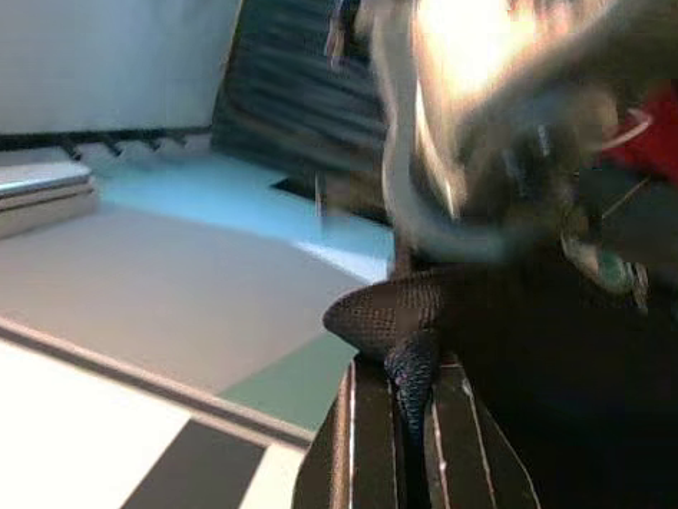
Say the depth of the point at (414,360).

about 85 millimetres

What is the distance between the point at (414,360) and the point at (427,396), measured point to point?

about 6 millimetres

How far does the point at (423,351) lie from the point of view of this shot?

about 86 millimetres

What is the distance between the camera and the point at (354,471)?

about 71 millimetres

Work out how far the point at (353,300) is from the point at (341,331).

about 6 millimetres

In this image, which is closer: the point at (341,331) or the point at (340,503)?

the point at (340,503)

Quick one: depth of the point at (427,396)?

about 81 millimetres

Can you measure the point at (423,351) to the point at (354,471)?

about 22 millimetres

